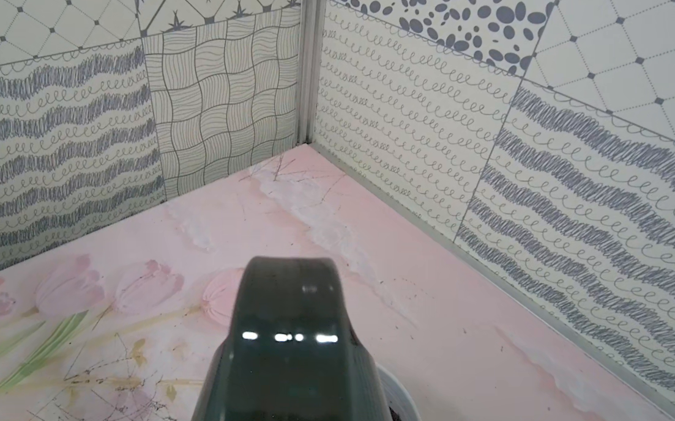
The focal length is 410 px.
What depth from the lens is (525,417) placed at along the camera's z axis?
51.9 cm

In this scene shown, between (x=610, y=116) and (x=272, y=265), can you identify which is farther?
(x=610, y=116)

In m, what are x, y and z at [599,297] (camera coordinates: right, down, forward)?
(0.339, 0.109, 0.602)

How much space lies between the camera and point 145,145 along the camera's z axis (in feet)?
2.224

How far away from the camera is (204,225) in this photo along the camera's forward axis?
0.676 metres

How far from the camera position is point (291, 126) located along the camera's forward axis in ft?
3.003

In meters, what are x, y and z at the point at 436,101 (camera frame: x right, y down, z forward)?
(0.147, -0.157, 0.678)

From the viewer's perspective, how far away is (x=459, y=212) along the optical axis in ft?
2.348

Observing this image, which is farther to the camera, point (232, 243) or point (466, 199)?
point (466, 199)

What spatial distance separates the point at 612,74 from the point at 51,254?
2.544 feet

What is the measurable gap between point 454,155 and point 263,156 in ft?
1.332

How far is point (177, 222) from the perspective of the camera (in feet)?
2.209

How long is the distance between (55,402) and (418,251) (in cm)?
55.3

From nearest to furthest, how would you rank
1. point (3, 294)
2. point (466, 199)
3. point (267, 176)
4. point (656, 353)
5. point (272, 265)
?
point (272, 265)
point (3, 294)
point (656, 353)
point (466, 199)
point (267, 176)

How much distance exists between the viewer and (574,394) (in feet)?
1.819

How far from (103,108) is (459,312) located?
0.607m

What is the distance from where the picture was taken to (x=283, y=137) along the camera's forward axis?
917 millimetres

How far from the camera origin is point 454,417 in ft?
1.652

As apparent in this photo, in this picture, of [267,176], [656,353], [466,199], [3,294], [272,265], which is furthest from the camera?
[267,176]

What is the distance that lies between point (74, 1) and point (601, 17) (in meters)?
0.626

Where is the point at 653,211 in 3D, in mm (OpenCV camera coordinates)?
(349, 3, 525)

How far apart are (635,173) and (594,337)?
22.9 cm

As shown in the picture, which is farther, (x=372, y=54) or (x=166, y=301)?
(x=372, y=54)
